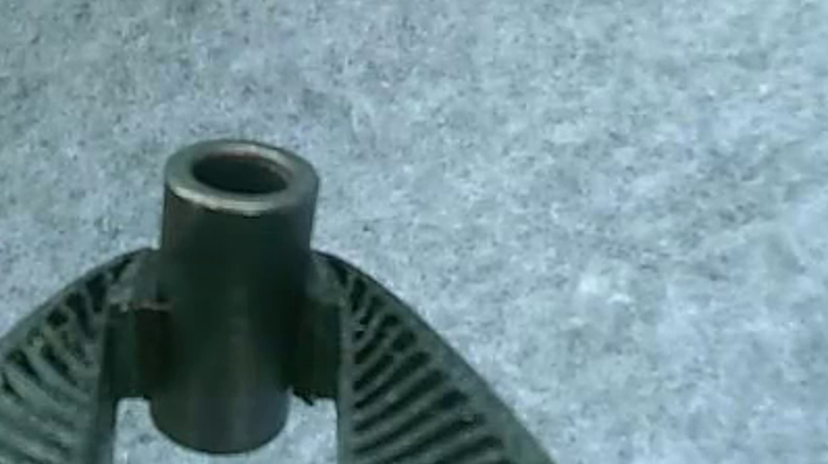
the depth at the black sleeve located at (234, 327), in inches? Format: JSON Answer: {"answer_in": 4}
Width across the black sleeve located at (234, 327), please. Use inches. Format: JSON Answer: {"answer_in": 1}
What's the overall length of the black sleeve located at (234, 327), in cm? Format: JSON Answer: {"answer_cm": 4}
